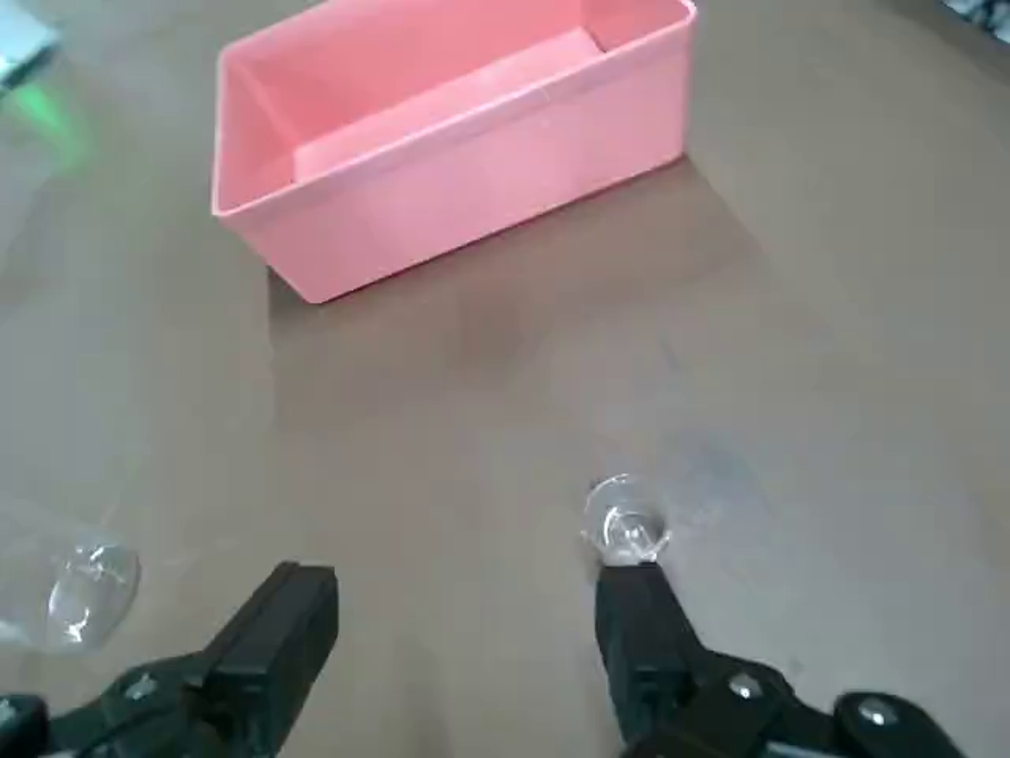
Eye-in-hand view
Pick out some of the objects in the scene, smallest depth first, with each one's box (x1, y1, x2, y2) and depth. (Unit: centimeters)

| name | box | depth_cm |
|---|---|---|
| clear plastic cup | [582, 474, 672, 565] | 31.2 |
| clear plastic cup | [0, 497, 140, 652] | 38.0 |
| pink plastic bin | [213, 0, 696, 303] | 56.2 |

